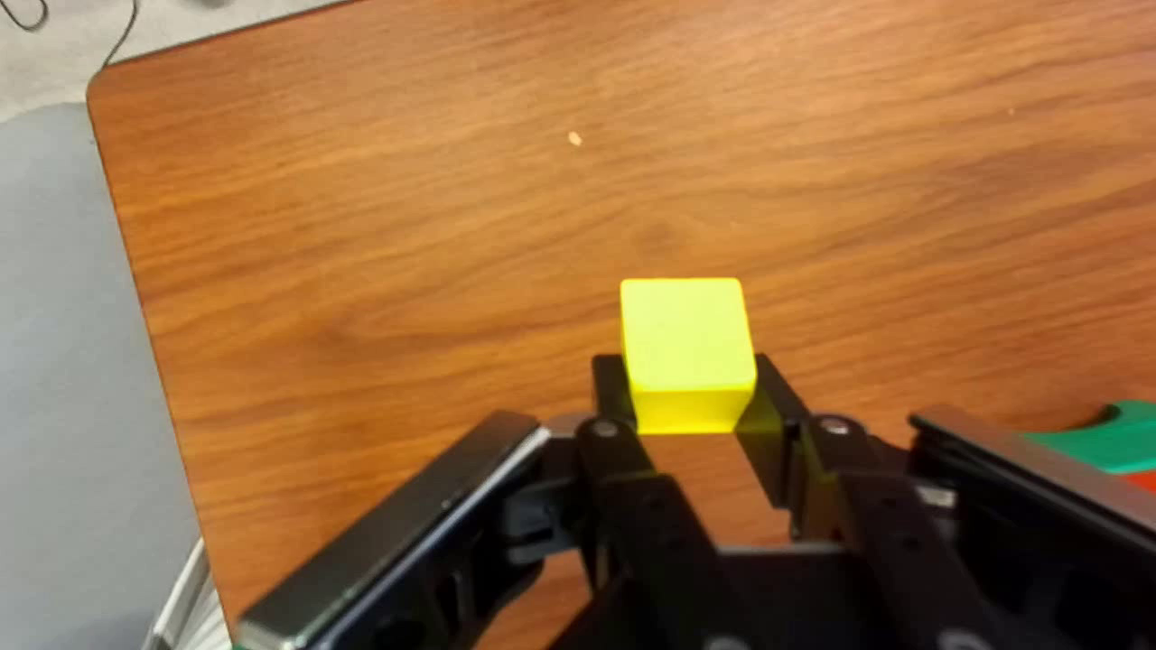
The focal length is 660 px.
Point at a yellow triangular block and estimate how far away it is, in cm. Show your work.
Position in the image: (687, 332)
Edge pixels: (686, 278), (691, 434)
Apparent span = sqrt((691 - 686)**2 + (434 - 278)**2) = 156 px
Actual span ~ 3.9 cm
Distance from the camera = focal length * actual span / apparent span = 660 * 3.9 / 156 = 16.5 cm
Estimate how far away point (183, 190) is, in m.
0.273
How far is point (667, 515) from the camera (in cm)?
9.4
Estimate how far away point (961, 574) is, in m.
0.080
